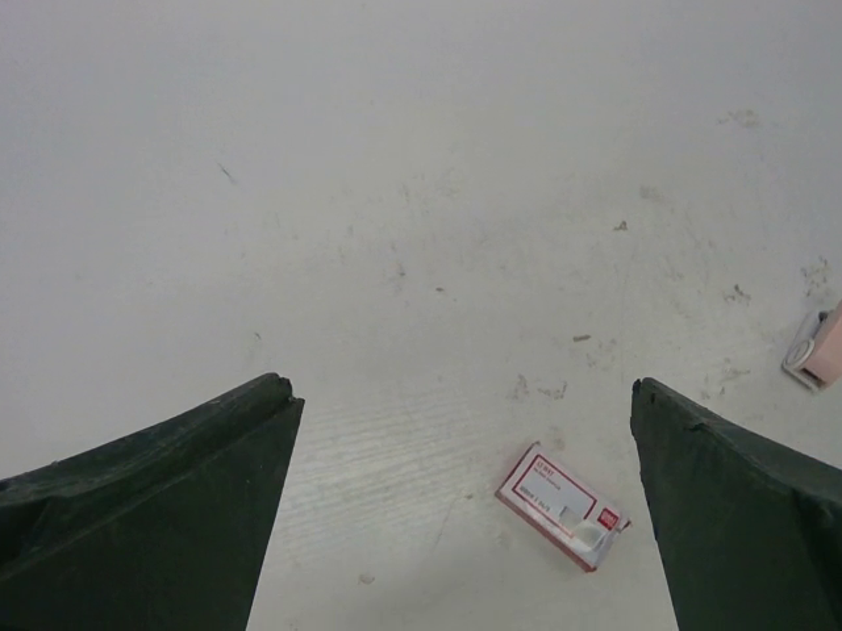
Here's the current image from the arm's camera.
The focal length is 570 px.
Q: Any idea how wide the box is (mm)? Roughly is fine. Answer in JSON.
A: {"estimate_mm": 37}
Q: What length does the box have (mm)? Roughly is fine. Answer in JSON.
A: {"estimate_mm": 68}
